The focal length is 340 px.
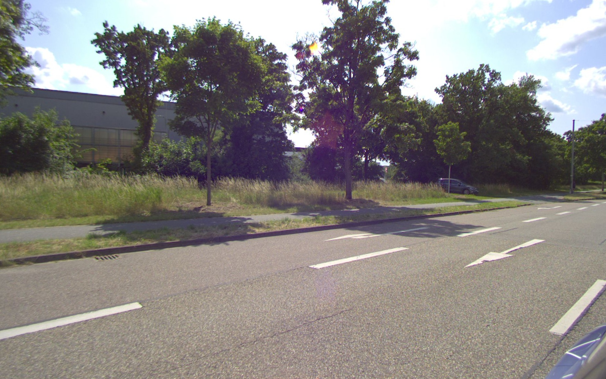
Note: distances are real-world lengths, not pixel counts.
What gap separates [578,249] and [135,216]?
12.4 meters

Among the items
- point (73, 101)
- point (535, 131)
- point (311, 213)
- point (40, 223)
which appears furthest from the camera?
point (535, 131)

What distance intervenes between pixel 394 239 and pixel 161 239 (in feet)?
19.6

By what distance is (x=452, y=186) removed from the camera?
36.1 meters

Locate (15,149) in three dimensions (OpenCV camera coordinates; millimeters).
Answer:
(-19059, -2548, 22673)

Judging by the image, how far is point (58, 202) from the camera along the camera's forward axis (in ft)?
35.1

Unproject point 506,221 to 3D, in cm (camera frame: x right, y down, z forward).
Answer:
(853, 127, 1458)

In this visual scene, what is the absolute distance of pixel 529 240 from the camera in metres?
9.35

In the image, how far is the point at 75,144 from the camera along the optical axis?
29.1m

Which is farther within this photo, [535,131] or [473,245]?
[535,131]

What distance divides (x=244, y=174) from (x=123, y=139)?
11976mm

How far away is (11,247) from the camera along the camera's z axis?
6.83 meters

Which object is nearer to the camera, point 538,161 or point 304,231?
point 304,231

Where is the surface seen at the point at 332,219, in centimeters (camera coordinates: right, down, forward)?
(107, 105, 1246)

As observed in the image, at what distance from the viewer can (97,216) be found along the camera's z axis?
11048 mm

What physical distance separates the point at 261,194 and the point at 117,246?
375 inches

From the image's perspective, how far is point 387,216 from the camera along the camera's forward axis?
14331 millimetres

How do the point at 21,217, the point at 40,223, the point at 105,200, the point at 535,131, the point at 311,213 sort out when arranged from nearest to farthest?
the point at 40,223, the point at 21,217, the point at 105,200, the point at 311,213, the point at 535,131

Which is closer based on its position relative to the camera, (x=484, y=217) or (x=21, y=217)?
(x=21, y=217)

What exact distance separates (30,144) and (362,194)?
23005mm

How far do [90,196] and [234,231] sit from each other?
6406 mm

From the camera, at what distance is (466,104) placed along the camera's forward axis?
46.0 meters

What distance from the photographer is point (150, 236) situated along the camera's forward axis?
8.24 metres
